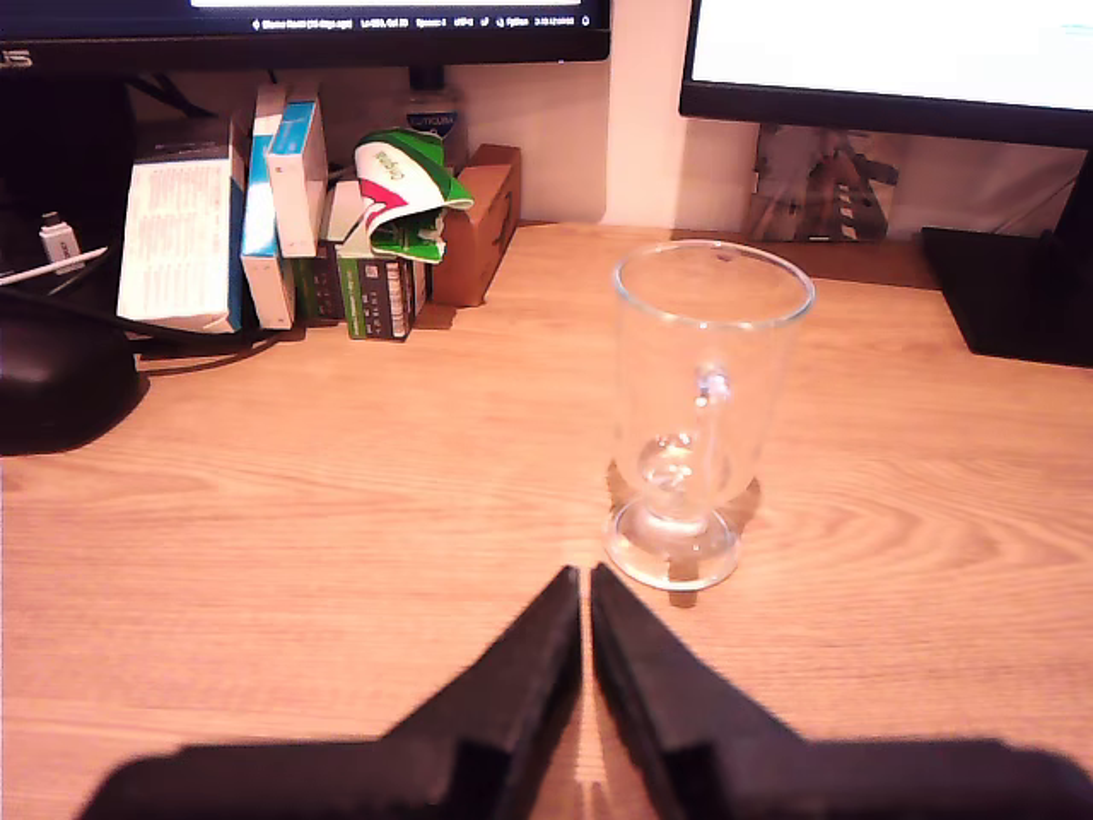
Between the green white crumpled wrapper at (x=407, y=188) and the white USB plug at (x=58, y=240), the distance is 7.8 inches.
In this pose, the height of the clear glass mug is 4.4 inches.
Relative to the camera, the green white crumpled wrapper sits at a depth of 15.9 inches.
